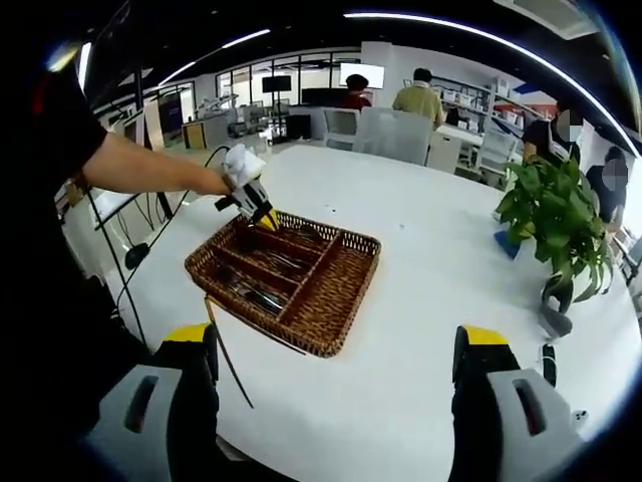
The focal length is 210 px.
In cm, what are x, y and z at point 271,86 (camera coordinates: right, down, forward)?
(-117.4, -284.9, 325.8)

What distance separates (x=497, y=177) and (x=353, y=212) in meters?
2.59

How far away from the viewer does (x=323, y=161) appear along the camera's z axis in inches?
37.88

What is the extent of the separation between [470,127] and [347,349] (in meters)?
5.09

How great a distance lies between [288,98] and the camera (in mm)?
4730

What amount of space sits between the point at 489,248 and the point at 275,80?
4335 millimetres

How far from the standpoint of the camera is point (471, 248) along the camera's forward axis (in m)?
0.50

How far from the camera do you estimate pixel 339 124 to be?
193.1 centimetres

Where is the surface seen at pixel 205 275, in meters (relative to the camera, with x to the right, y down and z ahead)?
(-0.279, 0.092, 0.399)

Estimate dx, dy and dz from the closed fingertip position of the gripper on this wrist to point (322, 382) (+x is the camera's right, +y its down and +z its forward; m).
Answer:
(-0.025, 0.163, 0.129)

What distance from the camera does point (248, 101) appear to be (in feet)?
16.20

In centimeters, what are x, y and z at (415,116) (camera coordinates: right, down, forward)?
(48.0, -67.0, 101.1)

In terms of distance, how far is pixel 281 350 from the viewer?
0.30 m

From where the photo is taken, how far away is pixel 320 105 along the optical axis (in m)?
3.96

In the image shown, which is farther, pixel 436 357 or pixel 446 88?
pixel 446 88

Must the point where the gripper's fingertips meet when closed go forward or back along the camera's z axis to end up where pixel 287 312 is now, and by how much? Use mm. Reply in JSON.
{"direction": "forward", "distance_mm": 189}

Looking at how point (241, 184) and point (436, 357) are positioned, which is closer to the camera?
point (436, 357)

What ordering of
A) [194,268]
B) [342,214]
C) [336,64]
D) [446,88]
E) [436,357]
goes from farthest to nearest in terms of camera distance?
[336,64]
[446,88]
[342,214]
[194,268]
[436,357]

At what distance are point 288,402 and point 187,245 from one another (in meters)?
0.47

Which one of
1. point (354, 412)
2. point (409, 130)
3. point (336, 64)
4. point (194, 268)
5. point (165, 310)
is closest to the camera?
point (354, 412)

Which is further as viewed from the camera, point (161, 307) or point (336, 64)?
point (336, 64)

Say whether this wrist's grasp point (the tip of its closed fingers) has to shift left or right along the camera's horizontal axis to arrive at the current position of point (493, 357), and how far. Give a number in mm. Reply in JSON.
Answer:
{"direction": "right", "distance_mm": 60}

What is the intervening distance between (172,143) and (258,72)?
3.19 metres

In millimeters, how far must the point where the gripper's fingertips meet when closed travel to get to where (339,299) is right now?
256

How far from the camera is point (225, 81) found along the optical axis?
4615 millimetres

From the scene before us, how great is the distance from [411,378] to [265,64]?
6737 mm

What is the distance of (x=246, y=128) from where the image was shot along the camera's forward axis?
4.80m
